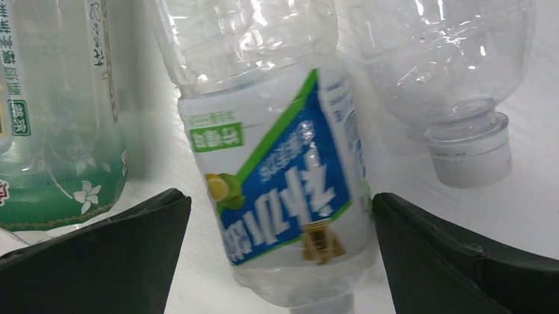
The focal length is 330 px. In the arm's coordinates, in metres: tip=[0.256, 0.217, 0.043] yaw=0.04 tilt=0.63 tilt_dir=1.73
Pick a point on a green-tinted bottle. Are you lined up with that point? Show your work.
Green-tinted bottle: at (44, 113)
Where the gripper would land, going straight down: (278, 196)
Offset right in the picture: about -0.093 m
Offset up in the picture: about 0.039 m
Picture right, in the arm's axes = (cos(yaw), sin(yaw)) = (cos(0.04), sin(0.04)) = (0.999, 0.040)
Picture up, in the arm's axes = (-sin(yaw), cos(yaw)) = (-0.040, 0.999)
Move = offset right * picture right + offset up * picture up = -0.093 * (0.999, 0.040) + 0.039 * (-0.040, 0.999) = (-0.094, 0.035) m
Target = tip + move = (0.256, 0.217) + (-0.094, 0.035) = (0.162, 0.252) m
Distance to move = sqrt((-0.094)^2 + 0.035^2) = 0.100 m
Lined up (within 0.02 m)? 0.100 >= 0.02, so no
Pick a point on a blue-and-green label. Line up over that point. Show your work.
Blue-and-green label: at (284, 167)
Where the gripper would land, going straight down: (278, 196)
Offset right in the picture: about 0.005 m
Offset up in the picture: about 0.023 m
Picture right, in the arm's axes = (cos(yaw), sin(yaw)) = (cos(0.04), sin(0.04)) = (0.999, 0.040)
Picture up, in the arm's axes = (-sin(yaw), cos(yaw)) = (-0.040, 0.999)
Move = offset right * picture right + offset up * picture up = 0.005 * (0.999, 0.040) + 0.023 * (-0.040, 0.999) = (0.004, 0.023) m
Target = tip + move = (0.256, 0.217) + (0.004, 0.023) = (0.260, 0.240) m
Distance to move = sqrt(0.004^2 + 0.023^2) = 0.023 m
Lined up before the move (within 0.02 m)? 0.023 >= 0.02, so no
